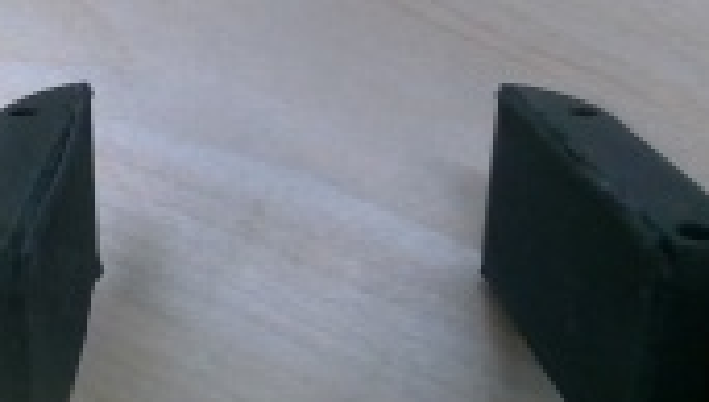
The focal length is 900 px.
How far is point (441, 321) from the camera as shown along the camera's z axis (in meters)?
0.11

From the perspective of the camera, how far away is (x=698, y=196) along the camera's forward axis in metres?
0.08

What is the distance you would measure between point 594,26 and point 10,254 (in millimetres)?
89

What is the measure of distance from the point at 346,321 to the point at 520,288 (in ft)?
0.07

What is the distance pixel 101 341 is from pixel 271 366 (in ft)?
0.07

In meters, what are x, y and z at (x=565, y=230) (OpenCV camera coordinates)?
(0.018, 0.002, 0.084)

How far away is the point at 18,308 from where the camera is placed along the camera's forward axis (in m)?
0.07

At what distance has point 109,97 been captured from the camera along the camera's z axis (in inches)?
4.75

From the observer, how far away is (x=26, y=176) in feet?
0.24

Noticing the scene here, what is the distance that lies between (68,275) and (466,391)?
51 mm

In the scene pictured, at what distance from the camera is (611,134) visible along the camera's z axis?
0.09 meters

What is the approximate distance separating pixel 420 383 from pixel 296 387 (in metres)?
0.01

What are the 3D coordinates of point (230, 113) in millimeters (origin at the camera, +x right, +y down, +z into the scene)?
(-17, -12, 121)

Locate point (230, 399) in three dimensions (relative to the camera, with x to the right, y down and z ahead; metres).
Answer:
(-0.015, 0.023, 0.108)

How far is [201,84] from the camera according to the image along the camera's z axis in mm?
122

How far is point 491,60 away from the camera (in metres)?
0.12

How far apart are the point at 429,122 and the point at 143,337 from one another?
0.05 metres

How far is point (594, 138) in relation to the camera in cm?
8.6
